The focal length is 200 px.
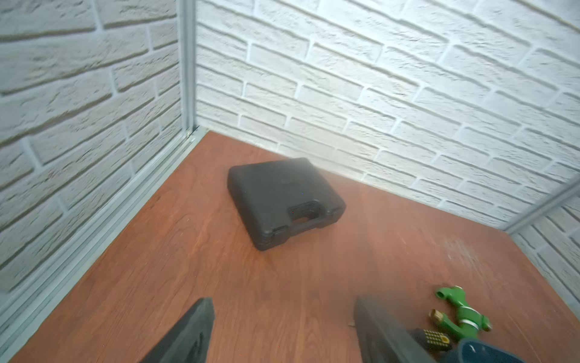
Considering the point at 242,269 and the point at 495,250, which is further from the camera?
the point at 495,250

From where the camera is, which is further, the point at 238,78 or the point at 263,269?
the point at 238,78

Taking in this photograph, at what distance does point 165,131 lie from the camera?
1.812ft

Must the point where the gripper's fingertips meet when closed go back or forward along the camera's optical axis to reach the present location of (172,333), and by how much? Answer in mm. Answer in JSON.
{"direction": "back", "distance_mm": 26}

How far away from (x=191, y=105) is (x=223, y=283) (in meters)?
0.497

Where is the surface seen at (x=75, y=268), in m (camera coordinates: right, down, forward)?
(-0.331, 0.122, 0.318)

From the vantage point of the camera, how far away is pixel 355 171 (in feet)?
2.295

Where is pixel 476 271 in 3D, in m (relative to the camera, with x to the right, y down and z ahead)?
(0.514, 0.218, 0.545)

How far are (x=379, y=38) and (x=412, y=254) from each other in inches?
19.71

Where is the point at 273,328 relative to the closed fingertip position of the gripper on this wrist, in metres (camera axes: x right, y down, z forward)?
(-0.020, 0.164, 0.230)

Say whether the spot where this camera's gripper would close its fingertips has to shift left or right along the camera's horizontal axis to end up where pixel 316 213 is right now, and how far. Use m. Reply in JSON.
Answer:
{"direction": "right", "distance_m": 0.069}

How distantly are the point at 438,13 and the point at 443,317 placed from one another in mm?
589

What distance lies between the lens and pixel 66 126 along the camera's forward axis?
0.296m

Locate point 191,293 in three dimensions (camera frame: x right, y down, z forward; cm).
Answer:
(-15.1, 16.3, 32.6)

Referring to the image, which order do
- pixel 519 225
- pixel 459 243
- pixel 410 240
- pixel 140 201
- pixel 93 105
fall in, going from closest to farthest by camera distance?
1. pixel 93 105
2. pixel 140 201
3. pixel 410 240
4. pixel 459 243
5. pixel 519 225

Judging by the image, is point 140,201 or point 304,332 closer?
point 304,332

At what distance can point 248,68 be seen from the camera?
54.9cm

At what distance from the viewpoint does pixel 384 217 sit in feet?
1.966

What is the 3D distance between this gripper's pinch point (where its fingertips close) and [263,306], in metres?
0.287

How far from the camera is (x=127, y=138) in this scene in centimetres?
42.3

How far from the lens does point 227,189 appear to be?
0.498m

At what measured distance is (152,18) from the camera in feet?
1.310

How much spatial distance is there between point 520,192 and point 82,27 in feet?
3.773

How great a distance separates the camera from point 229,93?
59.6cm

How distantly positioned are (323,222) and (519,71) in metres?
0.573

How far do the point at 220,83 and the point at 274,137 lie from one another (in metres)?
0.212

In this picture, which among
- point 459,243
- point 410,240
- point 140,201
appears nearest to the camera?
point 140,201
